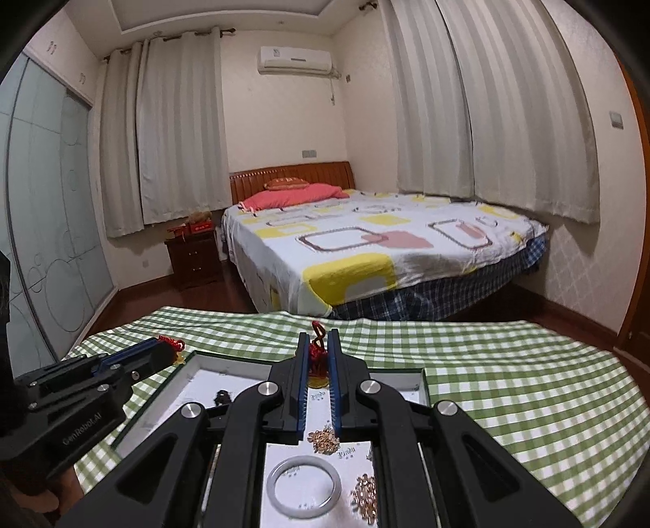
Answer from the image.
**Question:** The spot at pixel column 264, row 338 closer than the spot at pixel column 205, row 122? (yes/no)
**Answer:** yes

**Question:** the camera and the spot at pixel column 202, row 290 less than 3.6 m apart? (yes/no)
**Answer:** yes

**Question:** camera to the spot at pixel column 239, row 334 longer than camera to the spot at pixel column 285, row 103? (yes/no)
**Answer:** no

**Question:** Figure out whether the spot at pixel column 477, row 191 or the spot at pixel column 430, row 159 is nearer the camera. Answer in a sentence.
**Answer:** Of the two, the spot at pixel column 430, row 159 and the spot at pixel column 477, row 191, the one nearest the camera is the spot at pixel column 477, row 191.

